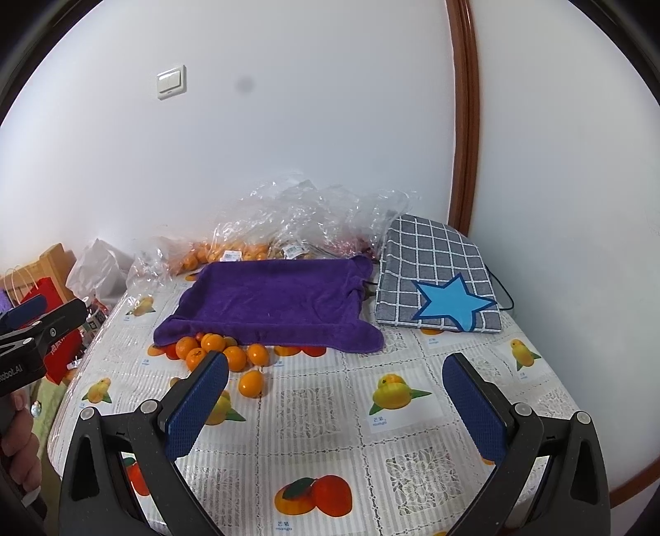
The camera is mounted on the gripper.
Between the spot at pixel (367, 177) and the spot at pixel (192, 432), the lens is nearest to the spot at pixel (192, 432).
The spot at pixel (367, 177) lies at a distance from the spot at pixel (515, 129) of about 0.418 m.
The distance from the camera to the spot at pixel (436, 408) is 0.279 m.
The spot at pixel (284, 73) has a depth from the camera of 0.464 m.
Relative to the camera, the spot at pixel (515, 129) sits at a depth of 0.396 m.
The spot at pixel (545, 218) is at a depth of 0.379 m.
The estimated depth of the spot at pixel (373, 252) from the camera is 0.557 m.
